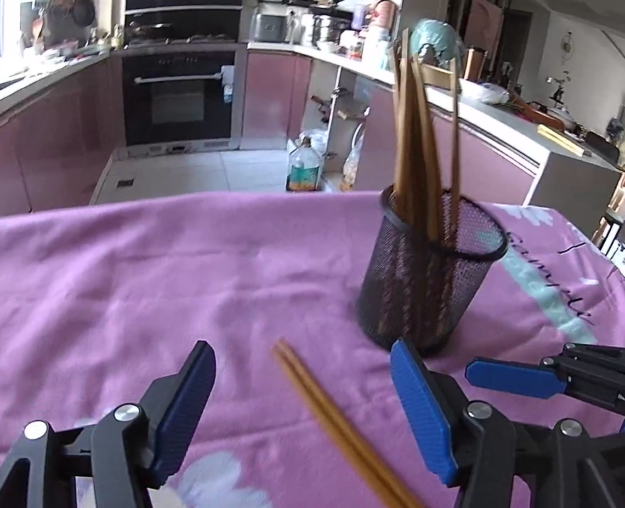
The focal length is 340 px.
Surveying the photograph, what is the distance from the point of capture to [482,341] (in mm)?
241

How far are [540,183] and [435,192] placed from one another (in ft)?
1.927

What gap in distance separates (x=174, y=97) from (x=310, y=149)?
38.91 inches

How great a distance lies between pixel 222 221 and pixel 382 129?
1069 millimetres

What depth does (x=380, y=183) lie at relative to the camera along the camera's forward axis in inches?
50.92

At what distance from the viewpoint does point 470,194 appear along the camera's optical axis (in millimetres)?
832

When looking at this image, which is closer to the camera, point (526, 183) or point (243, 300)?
point (243, 300)

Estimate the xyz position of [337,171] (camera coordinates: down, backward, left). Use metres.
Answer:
(-0.450, -1.814, -0.138)

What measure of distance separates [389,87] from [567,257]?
0.972 meters

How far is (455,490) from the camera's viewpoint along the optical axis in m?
0.146

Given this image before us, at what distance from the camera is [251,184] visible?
1.872 m

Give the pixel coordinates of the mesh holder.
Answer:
(431, 277)

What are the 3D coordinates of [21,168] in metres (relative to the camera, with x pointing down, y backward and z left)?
(-0.245, -0.660, 0.814)

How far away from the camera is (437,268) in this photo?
7.03 inches

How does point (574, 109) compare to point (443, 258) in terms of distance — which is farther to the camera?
point (574, 109)

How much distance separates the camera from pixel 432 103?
91.5 centimetres

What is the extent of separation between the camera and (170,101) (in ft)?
6.137

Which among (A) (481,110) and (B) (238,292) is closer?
(B) (238,292)

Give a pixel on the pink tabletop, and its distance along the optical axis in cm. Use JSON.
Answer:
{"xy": [80, 288], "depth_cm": 21.7}
